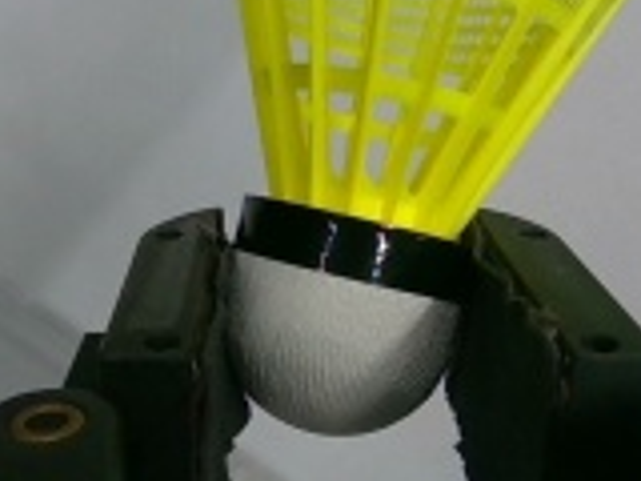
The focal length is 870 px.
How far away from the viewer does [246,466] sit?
0.881 feet

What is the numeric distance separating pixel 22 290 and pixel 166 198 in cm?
5.5

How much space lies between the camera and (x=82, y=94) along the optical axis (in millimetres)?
290

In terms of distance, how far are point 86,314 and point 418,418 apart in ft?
0.37

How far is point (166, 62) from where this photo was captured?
0.30 m

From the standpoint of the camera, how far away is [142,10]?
302 mm

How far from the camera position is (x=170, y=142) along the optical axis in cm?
29.1

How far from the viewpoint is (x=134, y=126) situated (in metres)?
0.29

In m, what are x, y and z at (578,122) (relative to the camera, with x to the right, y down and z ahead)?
(0.092, -0.042, 0.319)

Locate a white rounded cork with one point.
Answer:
(334, 354)

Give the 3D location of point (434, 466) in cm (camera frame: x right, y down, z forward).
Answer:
(3.6, 7.2, 27.9)

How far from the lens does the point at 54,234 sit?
27.6 centimetres

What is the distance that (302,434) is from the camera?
274mm
